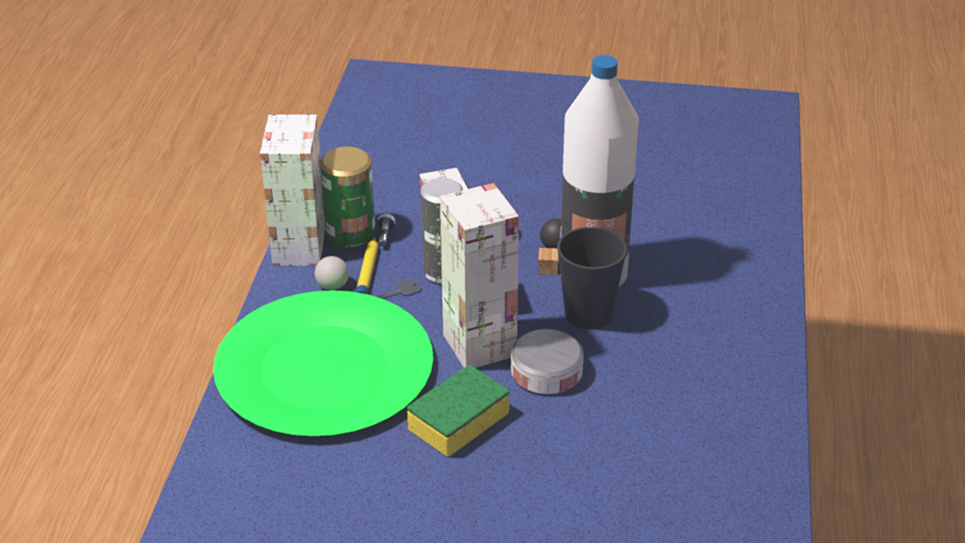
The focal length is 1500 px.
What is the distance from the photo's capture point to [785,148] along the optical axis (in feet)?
7.124

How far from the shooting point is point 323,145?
2.179 m

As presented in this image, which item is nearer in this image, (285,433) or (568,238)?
(285,433)

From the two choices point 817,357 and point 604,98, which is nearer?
point 604,98

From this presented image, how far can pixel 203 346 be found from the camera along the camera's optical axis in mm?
2818

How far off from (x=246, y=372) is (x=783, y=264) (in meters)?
0.706

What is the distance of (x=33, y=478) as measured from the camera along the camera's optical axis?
2.550 m

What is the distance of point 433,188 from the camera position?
1859 mm

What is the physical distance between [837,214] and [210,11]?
169.3cm

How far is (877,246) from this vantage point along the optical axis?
306.1 cm

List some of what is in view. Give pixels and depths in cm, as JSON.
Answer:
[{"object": "marker", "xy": [367, 267], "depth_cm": 192.9}, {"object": "key", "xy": [403, 289], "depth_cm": 191.2}]

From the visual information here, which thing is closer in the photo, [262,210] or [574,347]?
[574,347]

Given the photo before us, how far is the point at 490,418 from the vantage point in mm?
1708

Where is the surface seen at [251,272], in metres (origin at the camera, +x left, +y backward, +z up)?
(0.460, -2.996, -0.002)

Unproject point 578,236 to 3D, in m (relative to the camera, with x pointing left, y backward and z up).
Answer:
(-0.118, -1.846, 0.043)

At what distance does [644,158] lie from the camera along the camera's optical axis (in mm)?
2152

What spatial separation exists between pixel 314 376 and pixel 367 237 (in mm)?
268

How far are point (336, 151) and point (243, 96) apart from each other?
1.638 metres
